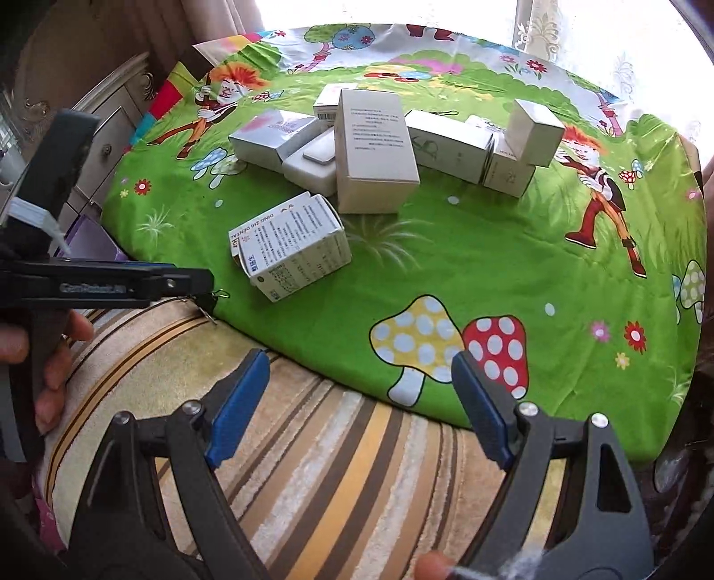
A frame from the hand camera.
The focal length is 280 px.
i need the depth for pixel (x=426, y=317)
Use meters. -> Roughly 0.180 m
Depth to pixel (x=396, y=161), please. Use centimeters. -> Roughly 17.5 cm
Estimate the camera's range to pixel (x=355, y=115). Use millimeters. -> Roughly 179 mm
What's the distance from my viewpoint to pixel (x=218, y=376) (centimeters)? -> Roughly 14.2 cm
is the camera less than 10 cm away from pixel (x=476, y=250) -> No
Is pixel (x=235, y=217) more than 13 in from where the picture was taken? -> No
